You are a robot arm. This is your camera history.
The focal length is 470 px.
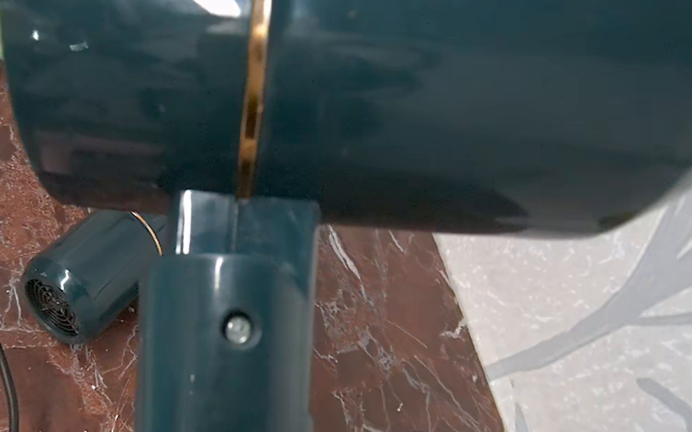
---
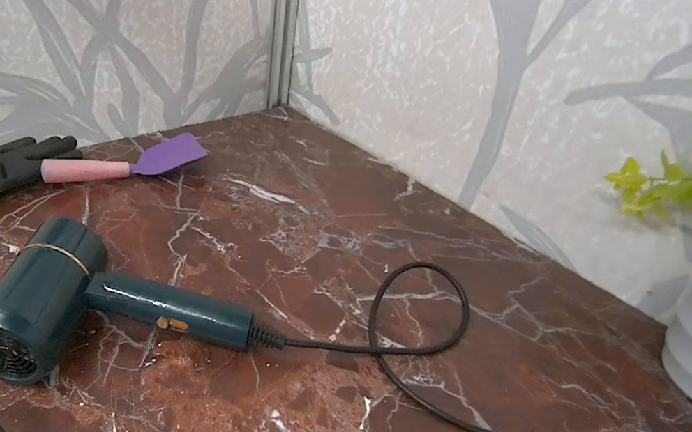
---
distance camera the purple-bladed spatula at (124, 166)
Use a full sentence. The distance between the lens and the purple-bladed spatula at (124, 166) is 53.6cm.
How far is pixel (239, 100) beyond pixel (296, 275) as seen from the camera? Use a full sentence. The offset in depth of pixel (239, 100) relative to pixel (296, 275) is 38.8cm.
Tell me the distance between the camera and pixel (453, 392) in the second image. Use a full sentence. In camera coordinates, pixel (453, 392) in the second image has a depth of 36.8cm.
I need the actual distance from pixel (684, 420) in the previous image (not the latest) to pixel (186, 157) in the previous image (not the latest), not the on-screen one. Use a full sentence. A straight line from pixel (684, 420) in the previous image (not the latest) to pixel (186, 157) in the previous image (not the latest) would be 56.9cm long.
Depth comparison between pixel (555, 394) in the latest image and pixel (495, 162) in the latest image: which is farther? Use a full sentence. Of pixel (555, 394) in the latest image and pixel (495, 162) in the latest image, the one farther from the camera is pixel (495, 162) in the latest image.
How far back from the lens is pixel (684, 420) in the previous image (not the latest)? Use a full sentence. The distance from the camera to pixel (684, 420) in the previous image (not the latest) is 50.7cm.
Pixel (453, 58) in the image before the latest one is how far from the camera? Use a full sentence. Pixel (453, 58) in the image before the latest one appears at a camera distance of 7.5cm.
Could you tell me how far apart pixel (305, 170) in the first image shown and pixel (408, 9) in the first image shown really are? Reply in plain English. Straight-line distance, pixel (305, 170) in the first image shown to pixel (408, 9) in the first image shown: 2.5cm.
